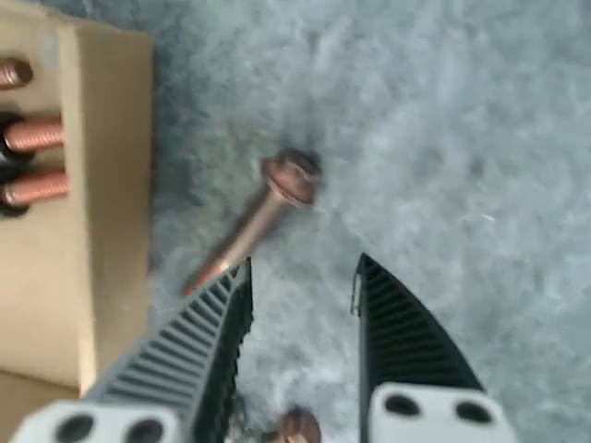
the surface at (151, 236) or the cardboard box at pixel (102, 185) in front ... cardboard box at pixel (102, 185)
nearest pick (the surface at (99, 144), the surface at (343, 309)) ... surface at (99, 144)
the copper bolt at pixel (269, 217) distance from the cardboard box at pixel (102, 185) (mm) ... 54
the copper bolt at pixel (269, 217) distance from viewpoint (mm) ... 147
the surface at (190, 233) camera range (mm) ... 159
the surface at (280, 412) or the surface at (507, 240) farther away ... surface at (280, 412)
